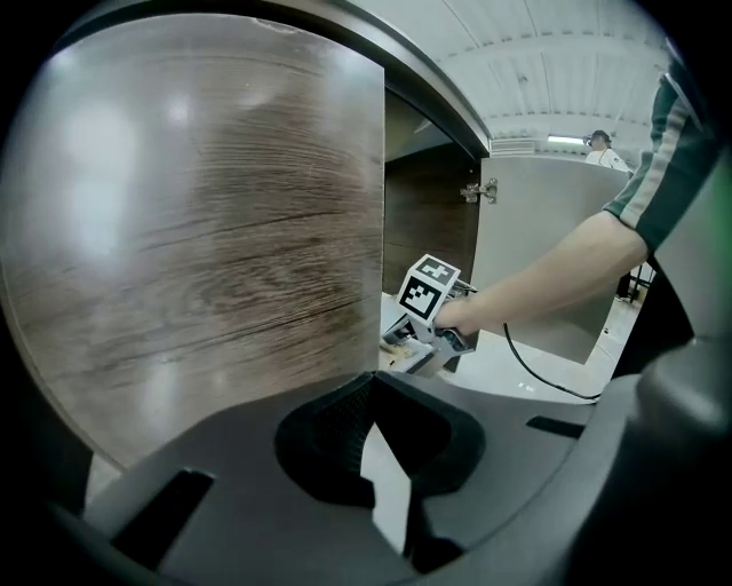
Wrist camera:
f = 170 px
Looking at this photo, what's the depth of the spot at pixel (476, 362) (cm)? roughly 59.6 cm
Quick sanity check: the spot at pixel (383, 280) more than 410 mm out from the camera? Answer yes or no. yes
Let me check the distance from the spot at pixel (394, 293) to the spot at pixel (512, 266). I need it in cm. roughly 47.0 cm
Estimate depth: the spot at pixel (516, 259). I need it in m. roughly 0.346 m
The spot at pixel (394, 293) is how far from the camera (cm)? roughly 74.7 cm
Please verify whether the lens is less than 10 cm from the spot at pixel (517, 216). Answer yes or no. no
